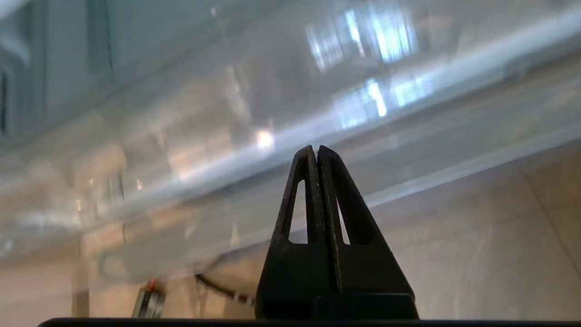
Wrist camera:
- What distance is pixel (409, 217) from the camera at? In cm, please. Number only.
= 85.6
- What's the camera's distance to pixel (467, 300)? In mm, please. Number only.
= 781
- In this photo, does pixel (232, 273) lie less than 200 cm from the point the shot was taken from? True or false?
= True.
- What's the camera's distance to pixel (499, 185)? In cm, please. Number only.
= 77.7
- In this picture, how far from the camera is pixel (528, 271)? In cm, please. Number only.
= 73.2
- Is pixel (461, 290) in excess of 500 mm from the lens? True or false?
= True.
